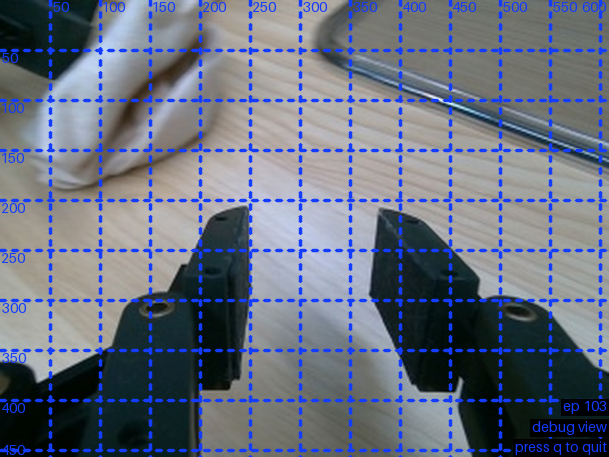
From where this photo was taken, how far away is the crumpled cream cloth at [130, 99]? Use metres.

0.155

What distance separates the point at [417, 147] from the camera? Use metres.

0.165

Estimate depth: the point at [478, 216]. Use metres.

0.146

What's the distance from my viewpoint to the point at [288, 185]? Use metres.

0.156

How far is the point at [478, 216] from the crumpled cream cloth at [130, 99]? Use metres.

0.135

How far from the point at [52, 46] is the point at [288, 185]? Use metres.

0.111

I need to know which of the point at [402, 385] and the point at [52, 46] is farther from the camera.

point at [52, 46]

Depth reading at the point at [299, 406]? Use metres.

0.112

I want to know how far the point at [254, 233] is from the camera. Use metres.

0.144

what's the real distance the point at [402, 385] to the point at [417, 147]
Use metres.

0.092

